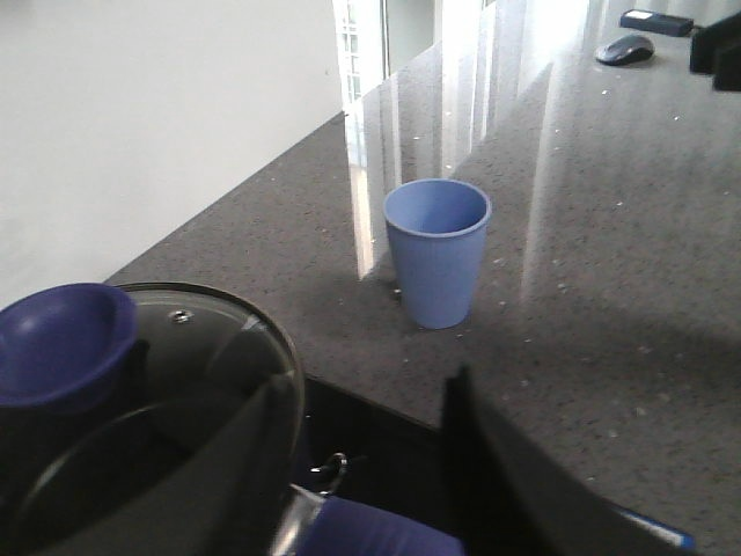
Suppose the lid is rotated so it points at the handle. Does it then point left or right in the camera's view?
Right
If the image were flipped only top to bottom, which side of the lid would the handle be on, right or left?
Right
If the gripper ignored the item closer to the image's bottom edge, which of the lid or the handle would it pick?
The lid
